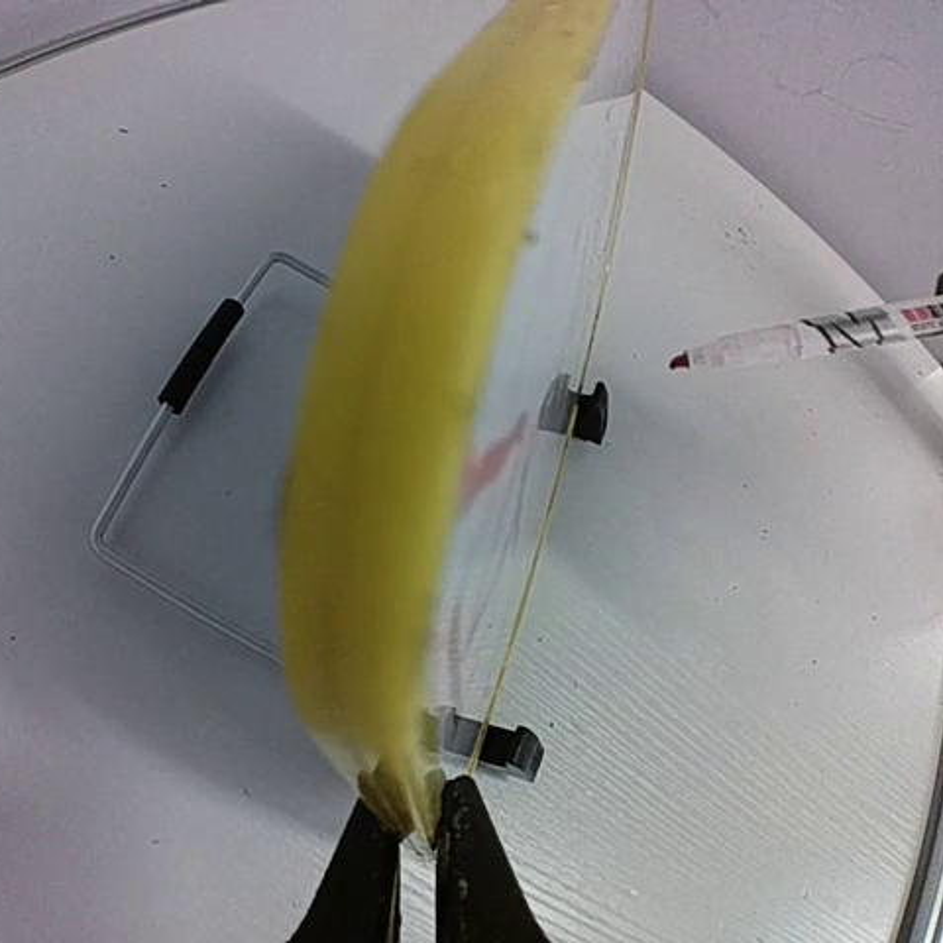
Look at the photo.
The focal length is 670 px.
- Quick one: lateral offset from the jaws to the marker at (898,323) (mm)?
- 119 mm to the right
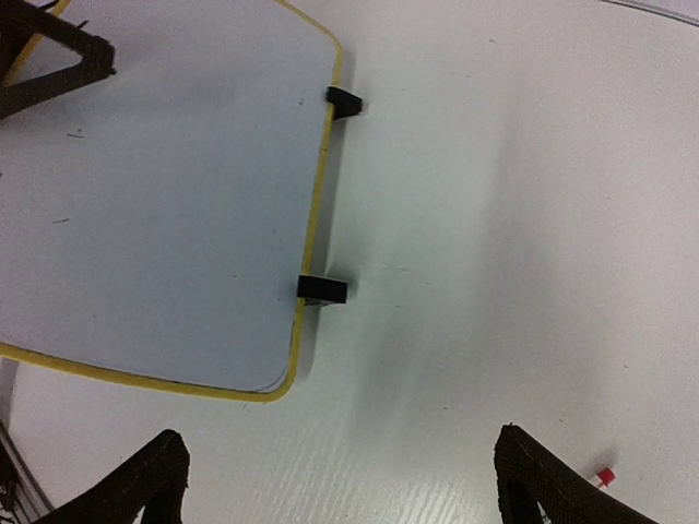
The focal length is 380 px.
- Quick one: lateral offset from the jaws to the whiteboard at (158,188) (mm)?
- 97 mm to the left
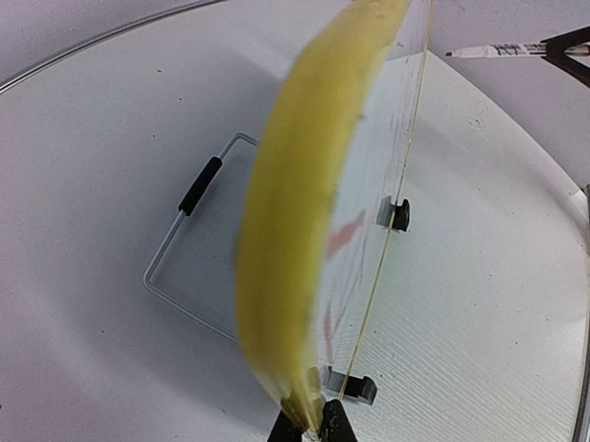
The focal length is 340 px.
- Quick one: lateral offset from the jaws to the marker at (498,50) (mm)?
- 140 mm to the right
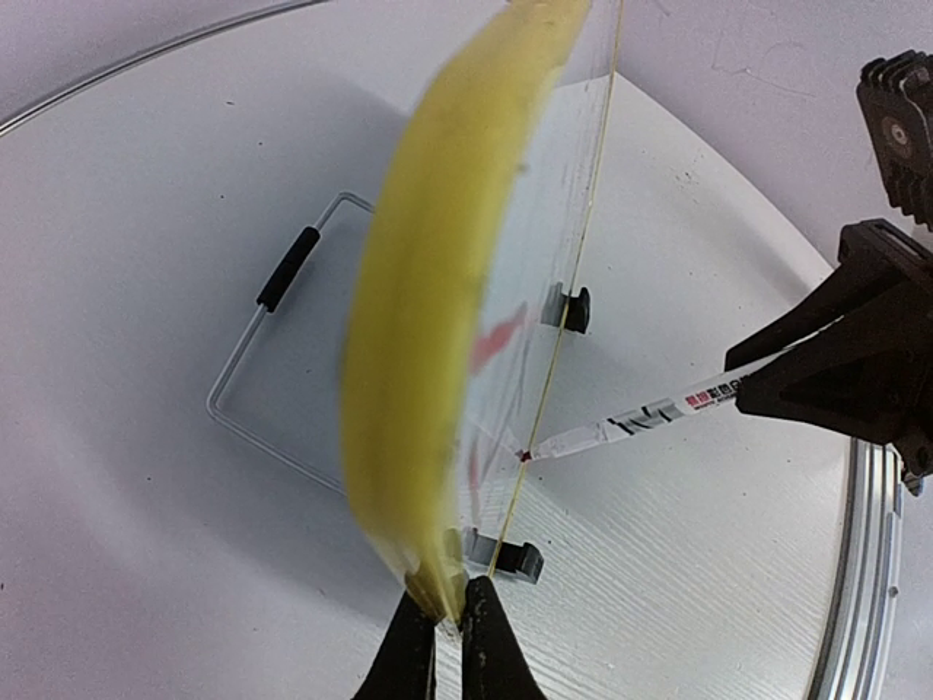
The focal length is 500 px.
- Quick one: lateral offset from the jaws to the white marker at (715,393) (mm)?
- 91 mm to the right
